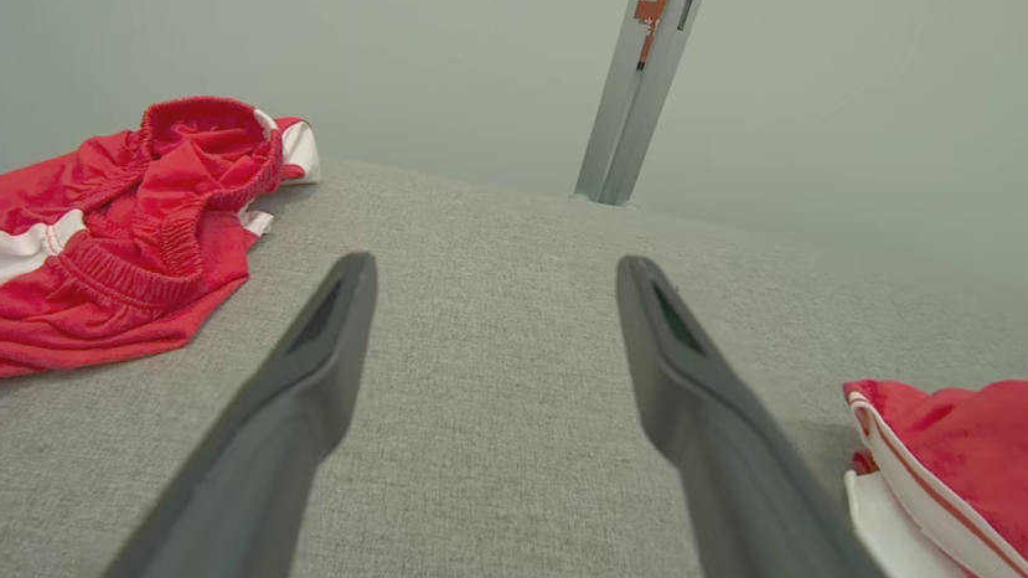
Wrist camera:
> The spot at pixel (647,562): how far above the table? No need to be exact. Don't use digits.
Zero centimetres.
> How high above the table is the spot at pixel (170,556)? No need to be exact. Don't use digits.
Fourteen centimetres.
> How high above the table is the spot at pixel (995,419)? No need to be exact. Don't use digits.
Five centimetres.
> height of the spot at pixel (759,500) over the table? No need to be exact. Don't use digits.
Fifteen centimetres.
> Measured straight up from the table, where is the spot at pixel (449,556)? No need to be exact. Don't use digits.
Zero centimetres.
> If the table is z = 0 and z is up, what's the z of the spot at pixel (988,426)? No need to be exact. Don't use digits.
Five centimetres.
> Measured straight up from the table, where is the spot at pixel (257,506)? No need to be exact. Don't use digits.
Fourteen centimetres.
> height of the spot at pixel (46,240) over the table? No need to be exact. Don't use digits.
Three centimetres.
